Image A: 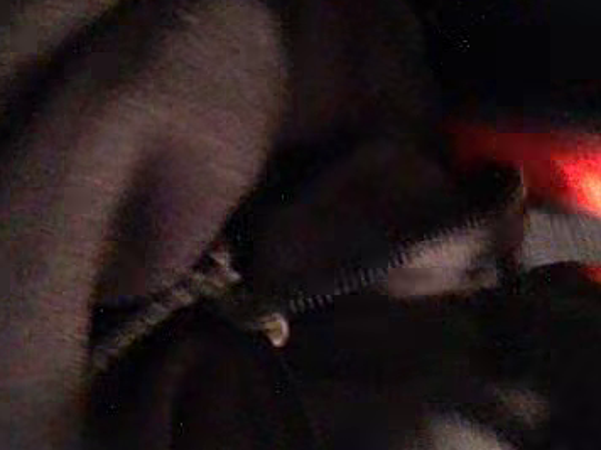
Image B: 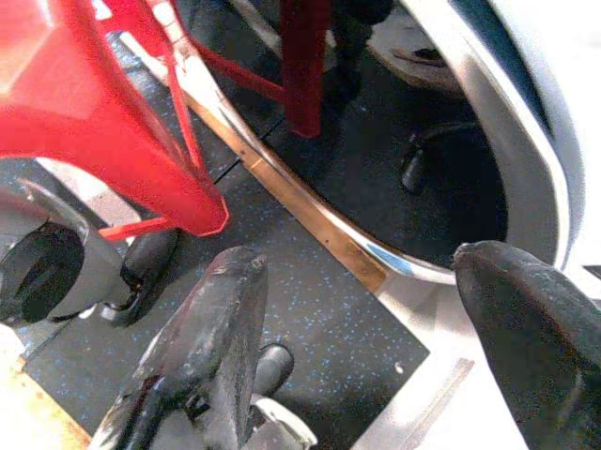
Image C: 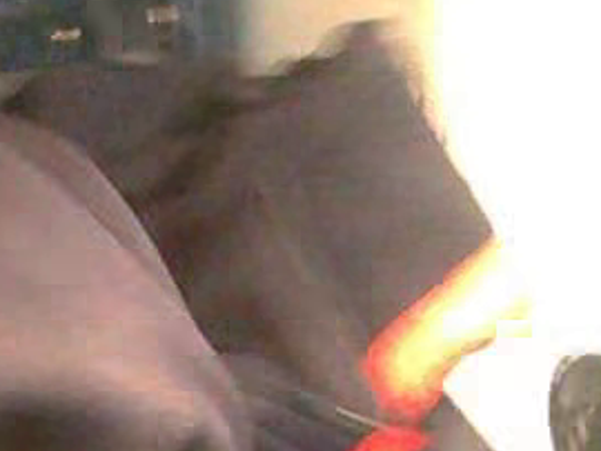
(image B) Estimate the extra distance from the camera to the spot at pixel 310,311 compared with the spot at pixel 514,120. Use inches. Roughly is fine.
Looks like 19 in.

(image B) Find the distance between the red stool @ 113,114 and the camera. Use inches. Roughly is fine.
Approximately 12 in.

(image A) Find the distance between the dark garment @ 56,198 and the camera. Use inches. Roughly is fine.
2 in or so.

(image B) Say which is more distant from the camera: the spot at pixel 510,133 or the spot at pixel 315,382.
The spot at pixel 315,382, I'd say.

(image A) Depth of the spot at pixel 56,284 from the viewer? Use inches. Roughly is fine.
It's about 2 in away.

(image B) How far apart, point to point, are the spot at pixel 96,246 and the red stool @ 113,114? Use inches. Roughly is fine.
About 6 in apart.

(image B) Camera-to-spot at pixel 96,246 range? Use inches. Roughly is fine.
That's 16 in.

